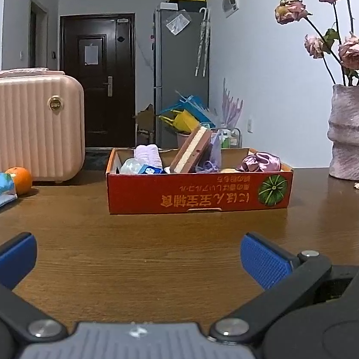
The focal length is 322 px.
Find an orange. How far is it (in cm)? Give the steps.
Location: (21, 180)
Edges: (15, 166), (29, 193)
Apparent span = sqrt((29 - 15)**2 + (193 - 166)**2) = 30 px
Physical span ~ 6.0 cm
Depth = focal length * physical span / apparent span = 322 * 6.0 / 30 = 64.4 cm
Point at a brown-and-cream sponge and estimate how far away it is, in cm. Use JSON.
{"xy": [191, 151], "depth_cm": 55.8}
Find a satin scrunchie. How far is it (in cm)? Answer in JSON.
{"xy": [262, 162], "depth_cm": 57.4}
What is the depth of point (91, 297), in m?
0.30
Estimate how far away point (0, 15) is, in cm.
254.0
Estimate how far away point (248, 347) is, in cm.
5.4
